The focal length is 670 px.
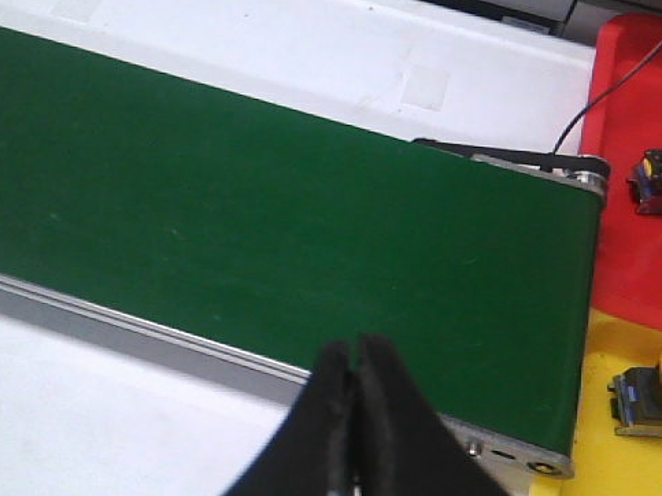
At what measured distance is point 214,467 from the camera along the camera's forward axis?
0.370 metres

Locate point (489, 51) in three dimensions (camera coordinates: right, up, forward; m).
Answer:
(0.124, 0.153, 0.517)

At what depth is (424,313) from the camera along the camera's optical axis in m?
0.338

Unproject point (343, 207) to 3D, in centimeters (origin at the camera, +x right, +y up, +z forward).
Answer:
(0.7, 2.2, 36.3)

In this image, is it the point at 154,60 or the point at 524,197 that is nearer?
the point at 524,197

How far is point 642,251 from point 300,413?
1.320 feet

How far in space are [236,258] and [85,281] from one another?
0.074 m

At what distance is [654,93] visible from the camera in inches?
19.81

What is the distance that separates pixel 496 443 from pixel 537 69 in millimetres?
312

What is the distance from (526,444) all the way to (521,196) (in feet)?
0.434

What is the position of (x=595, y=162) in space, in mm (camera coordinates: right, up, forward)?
(152, 49, 382)

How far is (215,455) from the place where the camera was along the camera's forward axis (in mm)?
373

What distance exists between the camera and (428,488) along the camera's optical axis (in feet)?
0.234

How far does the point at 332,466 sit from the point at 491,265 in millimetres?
287

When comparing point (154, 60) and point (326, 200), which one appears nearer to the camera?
point (326, 200)

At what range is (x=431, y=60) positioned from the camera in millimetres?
509

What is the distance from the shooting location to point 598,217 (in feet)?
1.209

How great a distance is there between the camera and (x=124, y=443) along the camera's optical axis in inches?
14.71

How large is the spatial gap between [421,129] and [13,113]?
0.261 meters

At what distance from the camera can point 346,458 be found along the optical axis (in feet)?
0.267

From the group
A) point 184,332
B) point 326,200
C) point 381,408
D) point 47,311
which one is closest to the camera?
point 381,408

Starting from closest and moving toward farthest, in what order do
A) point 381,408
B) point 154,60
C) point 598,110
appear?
point 381,408 < point 598,110 < point 154,60

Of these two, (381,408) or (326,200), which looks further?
(326,200)
